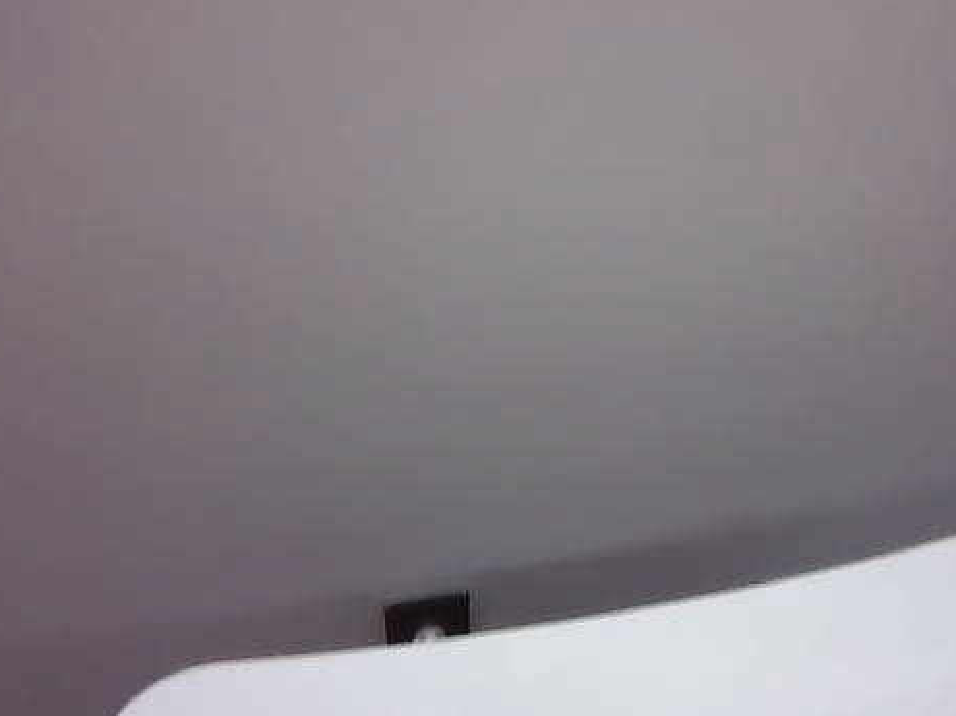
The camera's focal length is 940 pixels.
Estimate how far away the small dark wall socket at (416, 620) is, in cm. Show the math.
Actual size ≈ 8.3 cm
Endpoints: (385, 625), (467, 613)
Size in the image = sqrt((467 - 385)^2 + (625 - 613)^2) = 83 px
Depth = focal length * actual size / size in the image = 940 * 8.3 / 83 = 94.0 cm
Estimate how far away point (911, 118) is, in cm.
84.1
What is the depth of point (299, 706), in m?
0.492
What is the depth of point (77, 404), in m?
0.740
